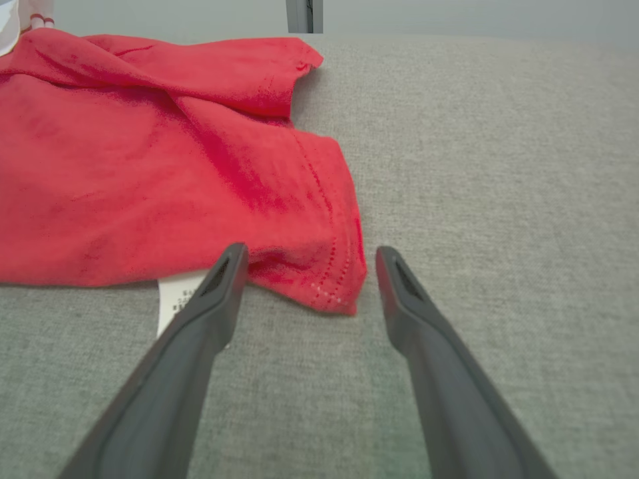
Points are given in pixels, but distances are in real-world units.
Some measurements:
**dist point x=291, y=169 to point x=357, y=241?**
1.7 in.

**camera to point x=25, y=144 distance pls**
6.8 in.

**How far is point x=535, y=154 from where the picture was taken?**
6.7 in.

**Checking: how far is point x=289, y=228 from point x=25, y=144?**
6.5 in.

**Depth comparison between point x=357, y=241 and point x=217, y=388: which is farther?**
Point x=357, y=241.

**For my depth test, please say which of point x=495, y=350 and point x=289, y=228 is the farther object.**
Point x=289, y=228.

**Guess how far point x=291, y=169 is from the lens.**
5.5 in.

